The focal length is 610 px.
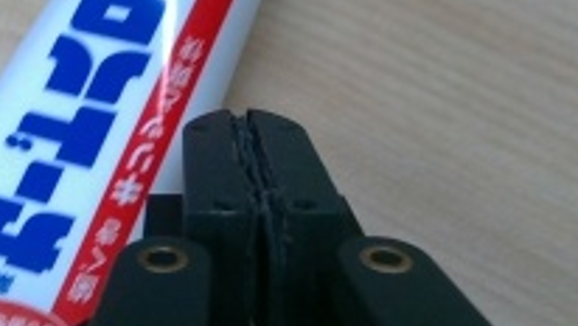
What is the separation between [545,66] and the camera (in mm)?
160

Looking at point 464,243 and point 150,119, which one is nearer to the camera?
point 150,119

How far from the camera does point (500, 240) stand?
14.2 cm

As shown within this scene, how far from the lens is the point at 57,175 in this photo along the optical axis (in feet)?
0.36

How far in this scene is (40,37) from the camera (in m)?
0.12

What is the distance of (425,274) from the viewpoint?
71mm

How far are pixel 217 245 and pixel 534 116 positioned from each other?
0.10m

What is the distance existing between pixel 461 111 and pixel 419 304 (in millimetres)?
95

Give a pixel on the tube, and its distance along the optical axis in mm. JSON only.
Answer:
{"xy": [82, 91], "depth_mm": 113}

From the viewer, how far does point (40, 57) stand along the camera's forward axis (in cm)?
11.4

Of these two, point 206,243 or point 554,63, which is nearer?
point 206,243

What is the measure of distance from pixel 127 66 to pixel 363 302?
0.07 m

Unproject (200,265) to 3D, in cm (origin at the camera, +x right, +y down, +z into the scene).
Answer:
(-1.0, 1.2, 6.9)

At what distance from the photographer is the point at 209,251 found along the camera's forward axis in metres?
0.08

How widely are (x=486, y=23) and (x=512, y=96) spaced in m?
0.02

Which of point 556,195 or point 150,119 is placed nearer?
point 150,119

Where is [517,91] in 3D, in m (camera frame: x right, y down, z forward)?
(0.054, -0.018, 0.157)

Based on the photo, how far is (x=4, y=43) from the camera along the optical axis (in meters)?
0.15
